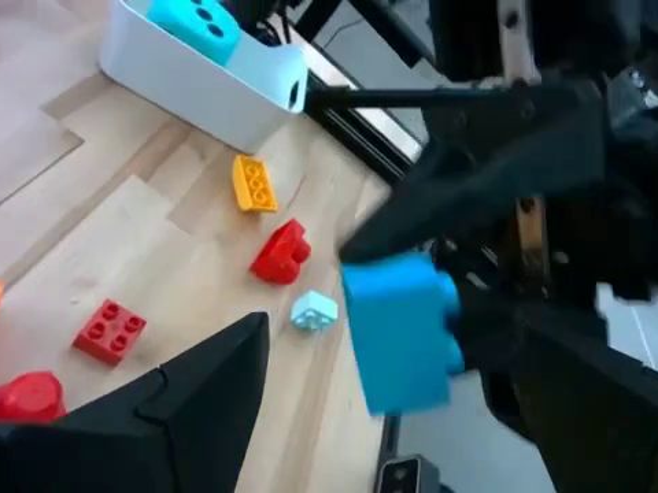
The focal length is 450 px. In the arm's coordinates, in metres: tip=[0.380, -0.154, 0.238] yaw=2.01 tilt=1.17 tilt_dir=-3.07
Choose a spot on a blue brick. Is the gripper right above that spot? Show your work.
Blue brick: at (402, 329)
Going straight down, the gripper lands at: (388, 328)
Error right in the picture ≈ -0.006 m, ignoring height (the point only appears right of the landing spot because of the viewpoint)
Error up in the picture ≈ -0.006 m
Picture right, in the arm's axes = (cos(yaw), sin(yaw)) = (cos(2.01), sin(2.01)) = (-0.425, 0.905)
Picture up, in the arm's axes = (-sin(yaw), cos(yaw)) = (-0.905, -0.425)
Move = error right * picture right + error up * picture up = -0.006 * (-0.425, 0.905) + (-0.006) * (-0.905, -0.425) = (0.008, -0.003) m
New position = tip + move = (0.380, -0.154) + (0.008, -0.003) = (0.388, -0.157) m
Length of the move = sqrt(0.008^2 + (-0.003)^2) = 0.009 m
Lined up (within 0.02 m)? 0.009 < 0.02, so yes
